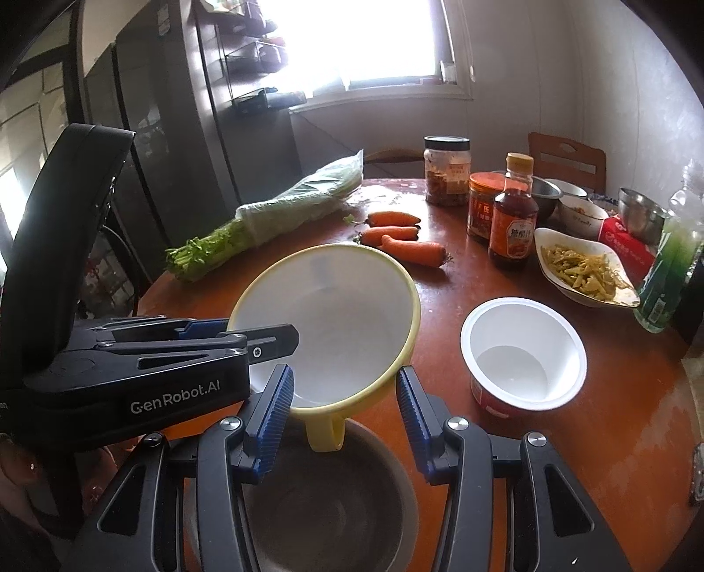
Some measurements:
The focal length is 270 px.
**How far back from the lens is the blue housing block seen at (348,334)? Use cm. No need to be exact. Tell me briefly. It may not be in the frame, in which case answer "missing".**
missing

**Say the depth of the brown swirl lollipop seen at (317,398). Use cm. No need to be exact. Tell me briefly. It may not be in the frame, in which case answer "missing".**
missing

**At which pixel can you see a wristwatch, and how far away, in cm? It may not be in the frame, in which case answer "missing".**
missing

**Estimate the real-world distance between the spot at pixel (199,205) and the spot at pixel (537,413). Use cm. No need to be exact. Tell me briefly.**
That's roughly 113 centimetres.

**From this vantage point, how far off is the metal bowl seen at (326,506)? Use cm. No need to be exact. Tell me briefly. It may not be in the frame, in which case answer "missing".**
Estimated at 15 centimetres.

